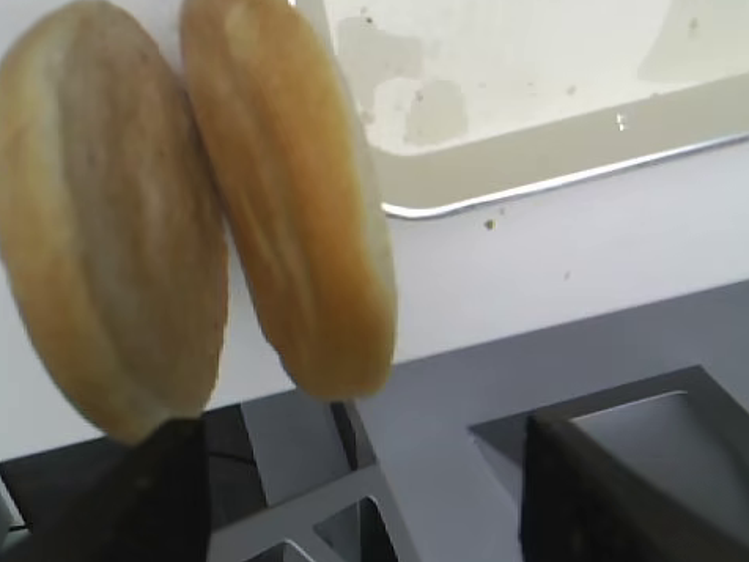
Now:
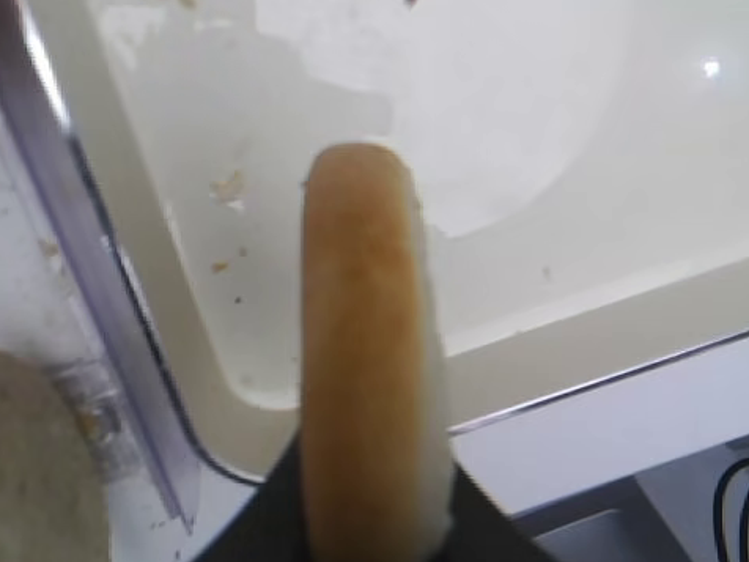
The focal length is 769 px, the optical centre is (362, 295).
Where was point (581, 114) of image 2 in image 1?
out of view
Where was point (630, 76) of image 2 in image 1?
out of view
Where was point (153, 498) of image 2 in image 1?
hidden
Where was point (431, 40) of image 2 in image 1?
out of view
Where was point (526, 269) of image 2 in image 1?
[672, 17]
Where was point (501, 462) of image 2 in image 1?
[613, 247]
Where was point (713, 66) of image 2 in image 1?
out of view
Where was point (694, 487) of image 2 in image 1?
out of view
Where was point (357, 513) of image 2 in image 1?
moved
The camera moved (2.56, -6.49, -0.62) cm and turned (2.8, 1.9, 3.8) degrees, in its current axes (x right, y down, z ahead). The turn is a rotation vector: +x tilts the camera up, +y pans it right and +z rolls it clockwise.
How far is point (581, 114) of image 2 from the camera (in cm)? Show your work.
Match in image 1: out of view, so can't triangulate
Estimated depth: about 21.5 cm
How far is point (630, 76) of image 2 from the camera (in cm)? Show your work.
Match in image 1: out of view, so can't triangulate
Estimated depth: about 21.3 cm
